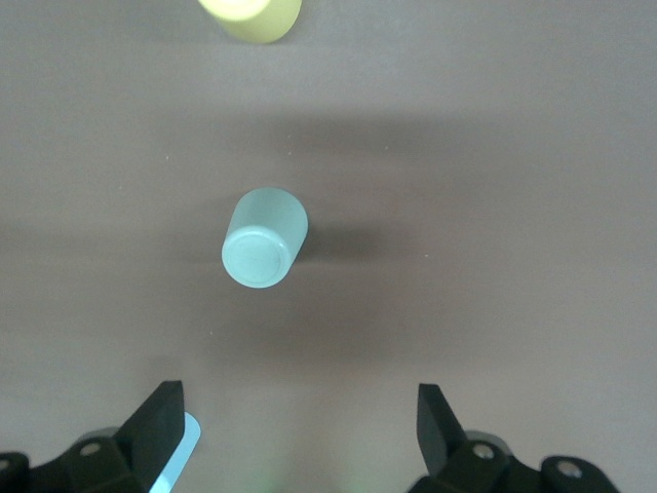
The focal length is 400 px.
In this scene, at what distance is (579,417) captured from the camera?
1.634 ft

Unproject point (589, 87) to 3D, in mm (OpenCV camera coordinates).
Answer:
(225, -139, 342)

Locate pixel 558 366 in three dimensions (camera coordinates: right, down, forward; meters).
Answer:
(0.269, 0.139, 0.465)

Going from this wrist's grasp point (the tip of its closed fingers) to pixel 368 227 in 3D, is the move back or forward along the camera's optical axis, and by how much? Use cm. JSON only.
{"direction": "forward", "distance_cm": 23.4}

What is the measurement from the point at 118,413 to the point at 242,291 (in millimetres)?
256

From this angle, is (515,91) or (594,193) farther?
(594,193)

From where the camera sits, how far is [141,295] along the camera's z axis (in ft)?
1.423

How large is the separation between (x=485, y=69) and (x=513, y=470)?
32.7 centimetres

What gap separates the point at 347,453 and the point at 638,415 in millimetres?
371

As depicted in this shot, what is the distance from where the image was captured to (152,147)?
36.8 cm

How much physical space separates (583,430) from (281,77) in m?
0.556

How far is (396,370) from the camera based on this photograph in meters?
0.471

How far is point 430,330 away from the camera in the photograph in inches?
17.59

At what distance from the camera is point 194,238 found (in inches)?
15.97

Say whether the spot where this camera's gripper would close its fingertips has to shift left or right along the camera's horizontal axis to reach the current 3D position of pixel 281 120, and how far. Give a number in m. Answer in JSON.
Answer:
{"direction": "left", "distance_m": 0.033}

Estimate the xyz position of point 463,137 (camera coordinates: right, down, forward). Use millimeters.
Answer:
(120, -101, 360)

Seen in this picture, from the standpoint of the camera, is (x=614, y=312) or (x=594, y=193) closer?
(x=594, y=193)

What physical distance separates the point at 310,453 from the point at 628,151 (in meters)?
0.504

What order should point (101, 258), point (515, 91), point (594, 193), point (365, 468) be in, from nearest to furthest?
point (515, 91) < point (594, 193) < point (101, 258) < point (365, 468)

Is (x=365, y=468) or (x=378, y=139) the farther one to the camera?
(x=365, y=468)

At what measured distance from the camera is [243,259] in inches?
12.64

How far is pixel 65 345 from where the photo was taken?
46.4cm

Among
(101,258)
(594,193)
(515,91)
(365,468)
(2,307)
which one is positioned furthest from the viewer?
(365,468)

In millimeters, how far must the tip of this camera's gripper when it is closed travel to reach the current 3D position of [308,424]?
385

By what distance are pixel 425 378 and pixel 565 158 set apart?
283 mm

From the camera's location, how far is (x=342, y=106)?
0.351 metres

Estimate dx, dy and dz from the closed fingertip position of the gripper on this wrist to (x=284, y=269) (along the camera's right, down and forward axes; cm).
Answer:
(-2.7, -4.2, 16.4)
